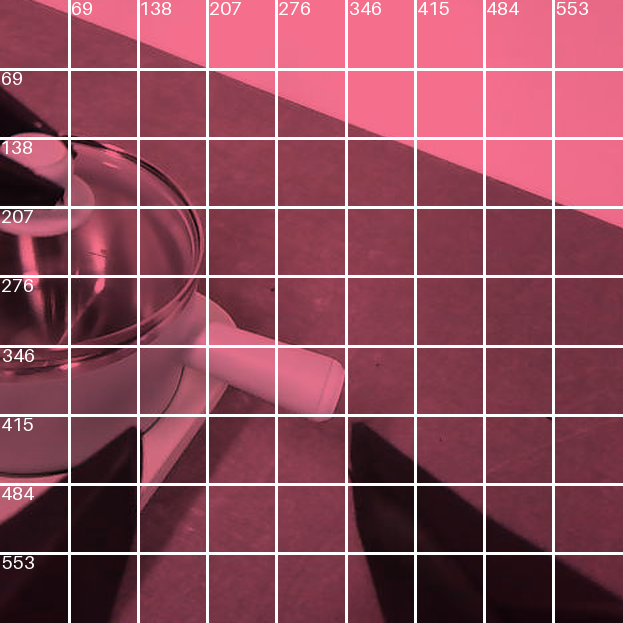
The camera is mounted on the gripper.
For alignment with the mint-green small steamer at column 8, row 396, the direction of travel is left.
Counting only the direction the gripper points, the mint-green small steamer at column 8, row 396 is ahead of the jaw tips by 11.3 cm.
